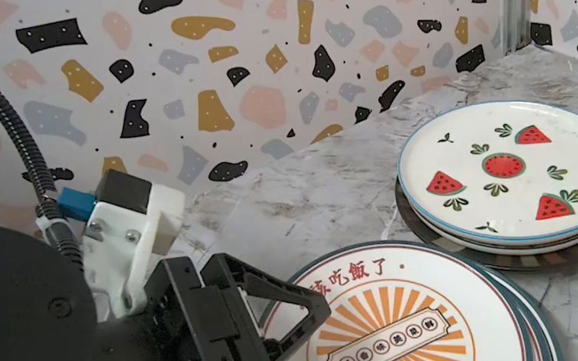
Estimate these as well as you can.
the depth at the surface at [22, 246]? (in inches) 6.6
What depth would a depth sensor at the camera report for the surface at [408, 336]? (in inches) 13.3
Estimate how far the surface at [100, 360] lies from the surface at [408, 336] in the physical scene. (in inches) 7.7
Looking at this photo, what's the depth of the surface at [288, 28]? (in inches) 25.1
More than 10 inches between the camera and the surface at [68, 83]? Return a boolean. true
